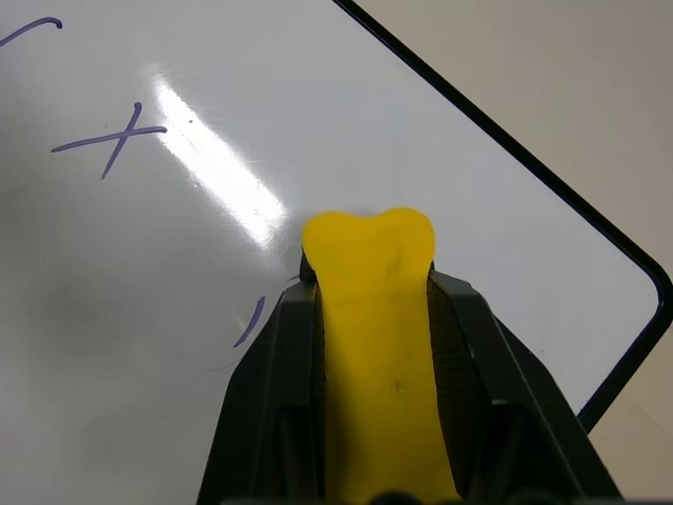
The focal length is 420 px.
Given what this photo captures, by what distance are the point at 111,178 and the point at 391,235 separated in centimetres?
9.0

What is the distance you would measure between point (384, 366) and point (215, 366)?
51mm

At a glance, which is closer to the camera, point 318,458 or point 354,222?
point 318,458

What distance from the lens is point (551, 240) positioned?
122 mm

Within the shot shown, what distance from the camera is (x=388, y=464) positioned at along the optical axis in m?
0.084

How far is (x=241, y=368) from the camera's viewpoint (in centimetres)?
6.9

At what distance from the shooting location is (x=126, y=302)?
0.389ft

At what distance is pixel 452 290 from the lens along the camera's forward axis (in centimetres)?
8.4

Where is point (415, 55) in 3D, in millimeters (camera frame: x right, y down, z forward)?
(28, -65, 137)

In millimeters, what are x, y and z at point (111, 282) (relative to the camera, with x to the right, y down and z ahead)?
(-64, 9, 120)

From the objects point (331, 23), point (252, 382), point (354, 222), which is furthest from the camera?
point (331, 23)

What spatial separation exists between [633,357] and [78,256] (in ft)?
0.533

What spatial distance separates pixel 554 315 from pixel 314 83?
0.336 ft

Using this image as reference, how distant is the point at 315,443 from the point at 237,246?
7.1 cm

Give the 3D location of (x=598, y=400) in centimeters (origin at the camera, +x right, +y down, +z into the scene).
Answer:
(7.3, 4.0, 11.2)

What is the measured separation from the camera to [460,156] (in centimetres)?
13.0

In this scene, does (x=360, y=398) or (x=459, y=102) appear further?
(x=459, y=102)

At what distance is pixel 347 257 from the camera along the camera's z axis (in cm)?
9.7

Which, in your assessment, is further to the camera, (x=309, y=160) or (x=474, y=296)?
(x=309, y=160)

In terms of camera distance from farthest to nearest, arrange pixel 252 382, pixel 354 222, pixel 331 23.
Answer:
1. pixel 331 23
2. pixel 354 222
3. pixel 252 382

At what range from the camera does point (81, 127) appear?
133 millimetres

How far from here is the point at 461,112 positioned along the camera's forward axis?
0.134 metres

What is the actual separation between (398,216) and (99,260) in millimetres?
88
